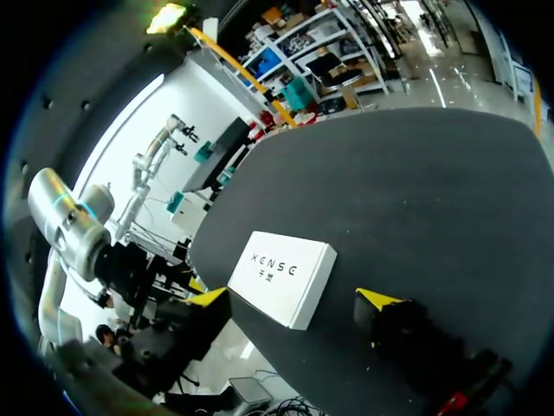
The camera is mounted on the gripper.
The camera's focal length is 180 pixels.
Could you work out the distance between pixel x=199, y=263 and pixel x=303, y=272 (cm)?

50.9

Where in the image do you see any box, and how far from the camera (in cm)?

x=282, y=275, 29.9 cm

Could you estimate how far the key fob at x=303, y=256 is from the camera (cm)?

not in this picture

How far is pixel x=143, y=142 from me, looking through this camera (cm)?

210.0

